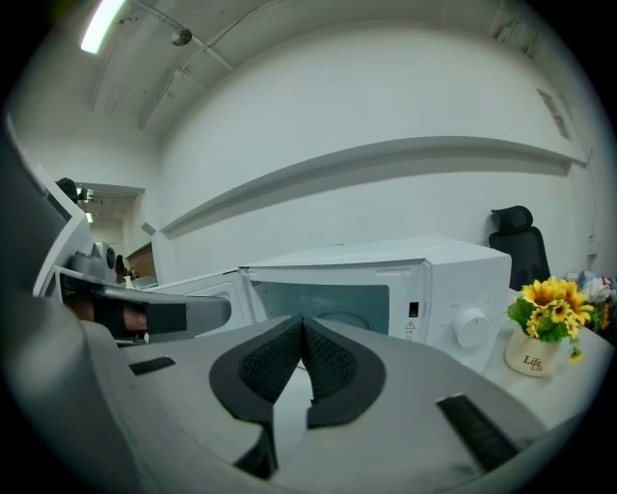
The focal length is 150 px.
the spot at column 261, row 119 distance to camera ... 82 cm
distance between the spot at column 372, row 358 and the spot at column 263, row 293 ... 36 cm
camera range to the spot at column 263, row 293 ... 37 cm
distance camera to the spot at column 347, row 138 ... 66 cm
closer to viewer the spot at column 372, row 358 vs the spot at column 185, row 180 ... The spot at column 372, row 358
